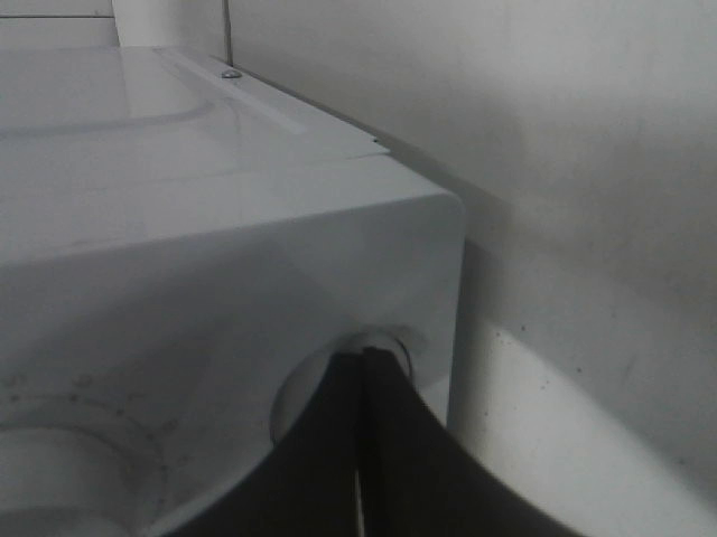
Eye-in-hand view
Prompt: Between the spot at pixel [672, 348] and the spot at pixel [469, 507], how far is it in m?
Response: ~0.058 meters

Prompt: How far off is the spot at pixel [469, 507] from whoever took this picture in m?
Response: ~0.065 meters

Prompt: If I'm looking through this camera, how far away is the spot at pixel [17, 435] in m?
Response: ~0.089 meters

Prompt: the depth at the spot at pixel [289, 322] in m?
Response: ~0.110 meters

